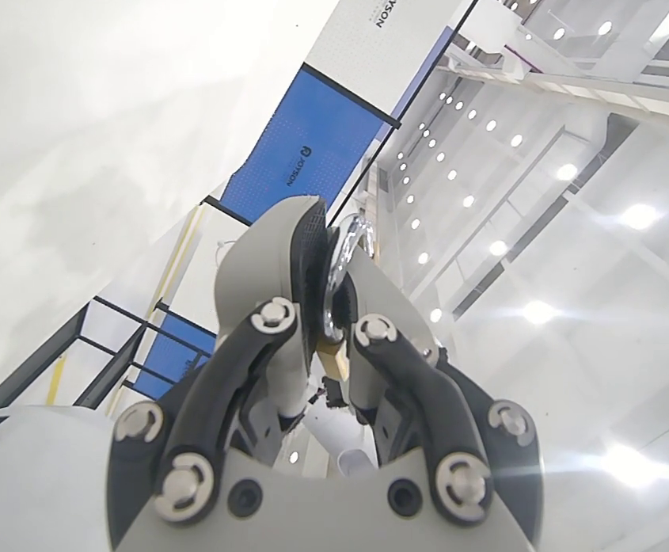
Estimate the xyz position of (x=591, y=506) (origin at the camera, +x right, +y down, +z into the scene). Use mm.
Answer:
(4042, 3634, 6027)

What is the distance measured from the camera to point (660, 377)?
18.186ft

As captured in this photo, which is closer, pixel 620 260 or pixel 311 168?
pixel 311 168

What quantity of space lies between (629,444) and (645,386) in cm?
92.4

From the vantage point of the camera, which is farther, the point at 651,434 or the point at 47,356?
the point at 651,434

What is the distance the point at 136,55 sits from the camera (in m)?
0.153

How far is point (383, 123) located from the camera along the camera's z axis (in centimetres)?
295.5

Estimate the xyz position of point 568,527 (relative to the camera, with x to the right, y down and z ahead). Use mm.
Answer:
(3789, 4085, 6237)

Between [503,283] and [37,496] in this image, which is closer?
[37,496]

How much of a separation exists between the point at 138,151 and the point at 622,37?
1062.2 centimetres

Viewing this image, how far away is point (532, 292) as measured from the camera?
775.6 centimetres

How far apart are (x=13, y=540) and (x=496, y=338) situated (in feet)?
28.598

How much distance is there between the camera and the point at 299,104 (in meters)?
3.020

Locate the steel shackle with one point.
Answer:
(349,235)

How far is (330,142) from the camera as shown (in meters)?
3.118

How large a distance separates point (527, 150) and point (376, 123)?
775.7 centimetres

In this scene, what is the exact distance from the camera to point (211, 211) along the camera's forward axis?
4.131 meters

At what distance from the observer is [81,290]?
0.950 ft
